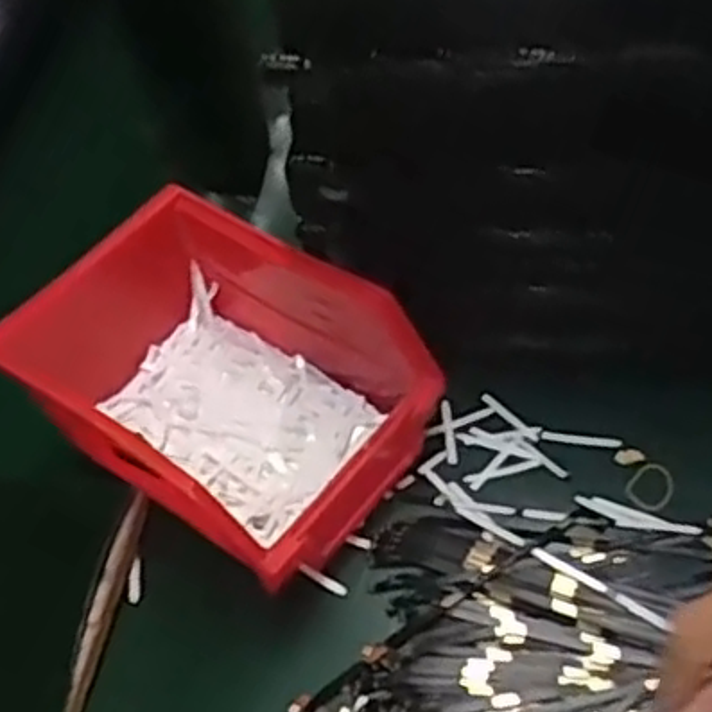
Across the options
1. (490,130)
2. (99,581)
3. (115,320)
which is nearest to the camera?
(490,130)

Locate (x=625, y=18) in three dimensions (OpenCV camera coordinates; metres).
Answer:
(0.083, -0.103, 0.303)

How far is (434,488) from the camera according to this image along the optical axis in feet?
1.31

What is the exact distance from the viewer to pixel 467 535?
15.09 inches

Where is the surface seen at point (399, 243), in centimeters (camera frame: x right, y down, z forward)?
(1.7, -4.4, 38.9)

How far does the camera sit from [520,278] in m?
0.39

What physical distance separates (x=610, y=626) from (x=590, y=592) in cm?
1.4

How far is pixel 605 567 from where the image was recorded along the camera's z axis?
36.8 cm

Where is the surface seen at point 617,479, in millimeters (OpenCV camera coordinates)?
(105, 50, 390)

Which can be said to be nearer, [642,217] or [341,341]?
[642,217]

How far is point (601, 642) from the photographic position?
347 mm

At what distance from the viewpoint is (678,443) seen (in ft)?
1.37

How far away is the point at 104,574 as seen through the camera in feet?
1.25

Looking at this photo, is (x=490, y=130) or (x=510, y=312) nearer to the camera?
(x=490, y=130)

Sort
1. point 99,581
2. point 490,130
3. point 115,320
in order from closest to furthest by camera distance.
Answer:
point 490,130 → point 99,581 → point 115,320

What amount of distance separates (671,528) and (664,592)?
2.7 cm

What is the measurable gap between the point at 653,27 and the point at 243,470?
224 mm

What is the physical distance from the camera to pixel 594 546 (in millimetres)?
374

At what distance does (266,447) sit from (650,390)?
0.16 m

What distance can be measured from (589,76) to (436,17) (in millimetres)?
52

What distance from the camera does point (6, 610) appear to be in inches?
15.13

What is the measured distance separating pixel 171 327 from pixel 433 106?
17.6 centimetres

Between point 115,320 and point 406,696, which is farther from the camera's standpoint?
point 115,320
